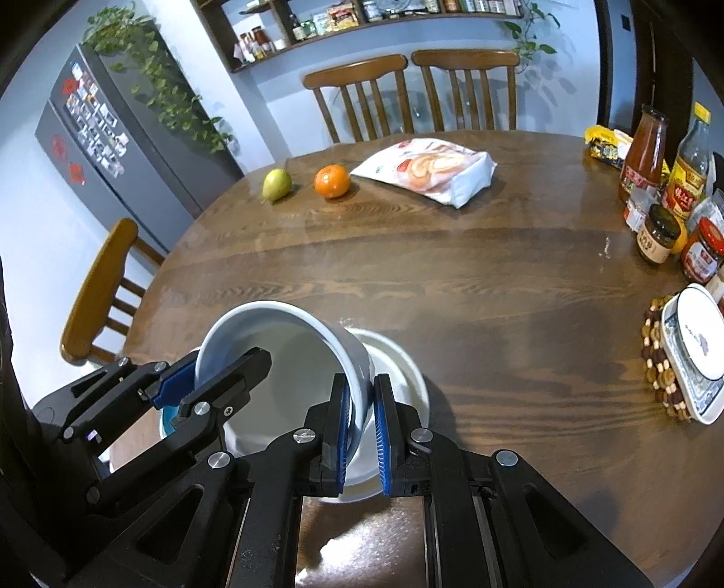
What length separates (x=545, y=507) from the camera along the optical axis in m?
0.05

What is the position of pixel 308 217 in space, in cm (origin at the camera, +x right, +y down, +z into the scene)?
(-8.5, -15.3, 44.0)

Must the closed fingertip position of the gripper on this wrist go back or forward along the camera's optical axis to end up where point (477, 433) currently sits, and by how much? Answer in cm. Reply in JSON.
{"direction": "forward", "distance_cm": 8.2}

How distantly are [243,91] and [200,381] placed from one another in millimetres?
1450

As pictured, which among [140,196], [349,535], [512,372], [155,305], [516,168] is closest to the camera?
[349,535]

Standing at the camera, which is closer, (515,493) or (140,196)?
(515,493)

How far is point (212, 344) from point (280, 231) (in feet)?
1.19

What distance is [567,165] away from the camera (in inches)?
13.94

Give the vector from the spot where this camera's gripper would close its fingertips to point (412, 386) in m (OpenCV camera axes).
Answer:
(0.038, 0.019, 0.067)

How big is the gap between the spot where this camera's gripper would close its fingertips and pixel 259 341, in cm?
5.5

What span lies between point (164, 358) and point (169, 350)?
0.056 feet

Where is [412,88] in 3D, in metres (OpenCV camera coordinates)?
(0.240, -1.003, 0.955)

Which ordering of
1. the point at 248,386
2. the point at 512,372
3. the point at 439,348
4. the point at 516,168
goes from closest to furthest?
1. the point at 248,386
2. the point at 512,372
3. the point at 439,348
4. the point at 516,168

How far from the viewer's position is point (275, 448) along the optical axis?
0.07 metres

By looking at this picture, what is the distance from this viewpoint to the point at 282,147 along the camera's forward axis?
1.32 meters

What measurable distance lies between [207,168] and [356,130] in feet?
2.54

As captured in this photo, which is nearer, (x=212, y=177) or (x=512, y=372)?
(x=512, y=372)

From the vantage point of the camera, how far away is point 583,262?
0.26 m

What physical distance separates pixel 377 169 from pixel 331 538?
0.51 m

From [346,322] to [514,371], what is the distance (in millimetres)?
184

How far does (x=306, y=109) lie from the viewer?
115.1 cm

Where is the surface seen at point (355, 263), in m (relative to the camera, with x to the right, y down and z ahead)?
(-0.005, -0.058, 0.353)

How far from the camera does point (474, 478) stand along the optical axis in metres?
0.06

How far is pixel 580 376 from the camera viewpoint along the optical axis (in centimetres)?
20.1

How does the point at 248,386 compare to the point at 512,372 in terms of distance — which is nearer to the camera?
the point at 248,386

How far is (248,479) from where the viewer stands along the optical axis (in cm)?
6.3

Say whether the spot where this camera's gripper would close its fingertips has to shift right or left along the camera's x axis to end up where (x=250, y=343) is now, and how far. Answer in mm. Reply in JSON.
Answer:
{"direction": "left", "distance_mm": 55}
